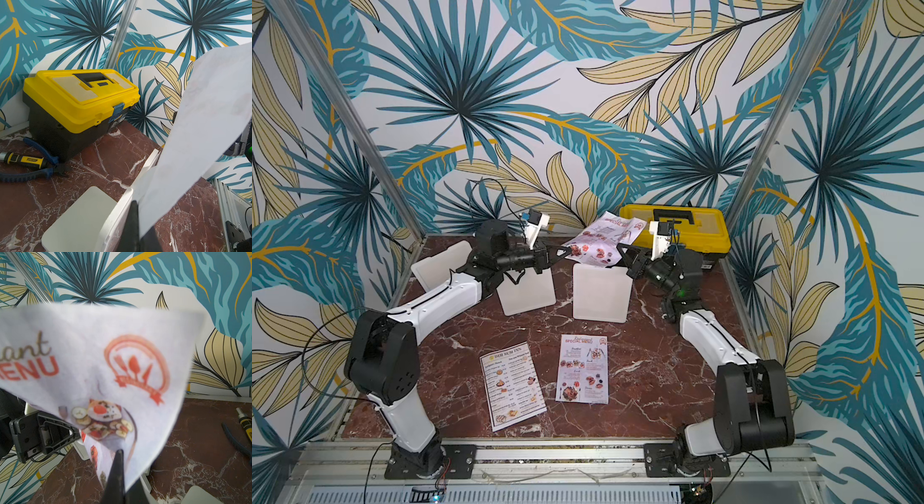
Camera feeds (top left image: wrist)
the screwdriver located at column 17, row 157 lateral offset from jaws: left by 277 millimetres
forward end effector travel left to the screwdriver located at column 17, row 157: 195 millimetres
